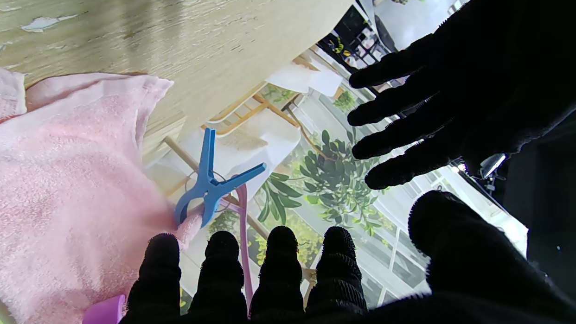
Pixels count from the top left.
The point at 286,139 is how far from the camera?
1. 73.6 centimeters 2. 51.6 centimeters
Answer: 1.
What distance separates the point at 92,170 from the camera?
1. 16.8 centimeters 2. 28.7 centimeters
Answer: 2.
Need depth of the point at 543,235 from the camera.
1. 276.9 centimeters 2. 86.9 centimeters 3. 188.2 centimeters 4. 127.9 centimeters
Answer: 1.
